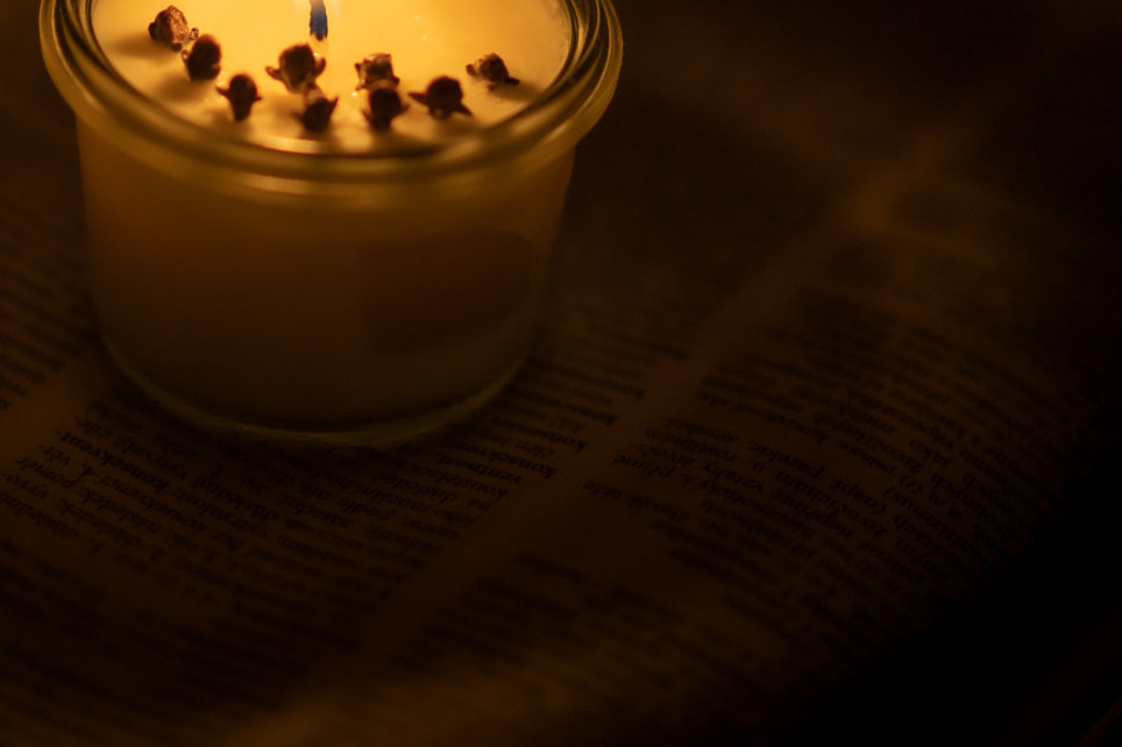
Q: So how far away from us is the glass jar rim in this picture, in centimetres? A rough figure will do. Write numbers in words.
A: twenty-five centimetres
